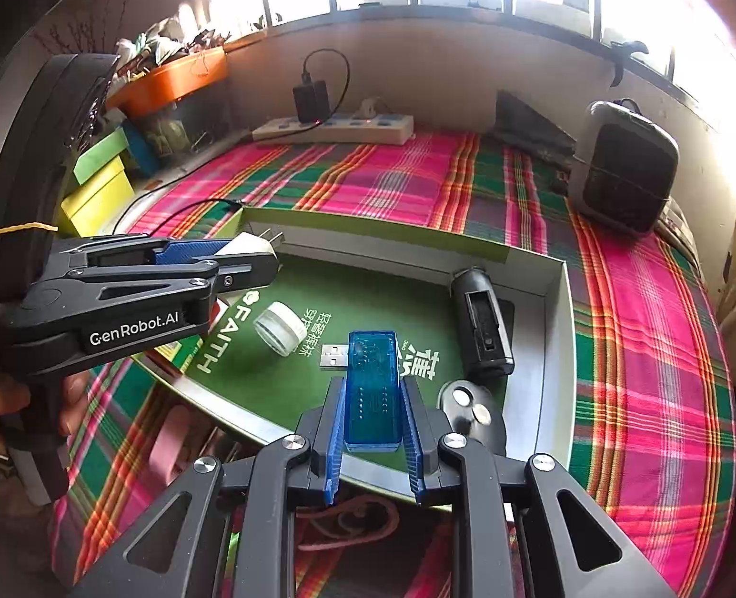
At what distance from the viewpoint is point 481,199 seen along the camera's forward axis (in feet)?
0.84

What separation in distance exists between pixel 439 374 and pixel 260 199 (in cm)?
25.4

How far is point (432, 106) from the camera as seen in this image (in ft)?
1.27

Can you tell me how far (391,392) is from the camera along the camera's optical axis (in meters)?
0.11

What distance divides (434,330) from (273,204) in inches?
8.22

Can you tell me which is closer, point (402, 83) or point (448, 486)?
point (448, 486)

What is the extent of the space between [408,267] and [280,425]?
0.415 ft

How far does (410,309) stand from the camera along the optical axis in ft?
0.59

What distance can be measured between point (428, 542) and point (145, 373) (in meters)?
0.21

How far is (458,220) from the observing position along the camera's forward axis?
0.782ft

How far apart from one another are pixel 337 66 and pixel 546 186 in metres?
0.38

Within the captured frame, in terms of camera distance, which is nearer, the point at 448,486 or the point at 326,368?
the point at 448,486

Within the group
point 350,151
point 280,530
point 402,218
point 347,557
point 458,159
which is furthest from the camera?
point 350,151

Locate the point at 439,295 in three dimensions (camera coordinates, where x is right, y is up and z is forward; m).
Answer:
(0.046, 0.002, 0.184)

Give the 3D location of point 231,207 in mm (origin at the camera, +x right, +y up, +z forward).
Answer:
(-149, 101, 285)

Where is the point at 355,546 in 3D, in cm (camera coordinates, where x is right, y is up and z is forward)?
(-0.6, -11.3, 9.9)

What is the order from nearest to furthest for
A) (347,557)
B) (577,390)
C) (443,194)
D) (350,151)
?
(347,557) < (577,390) < (443,194) < (350,151)

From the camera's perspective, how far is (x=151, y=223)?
30.2cm

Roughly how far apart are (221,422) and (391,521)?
84mm

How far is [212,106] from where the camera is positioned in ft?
1.46

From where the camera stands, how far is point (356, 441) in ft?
0.34

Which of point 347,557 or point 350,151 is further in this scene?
point 350,151

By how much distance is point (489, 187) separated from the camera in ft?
0.90
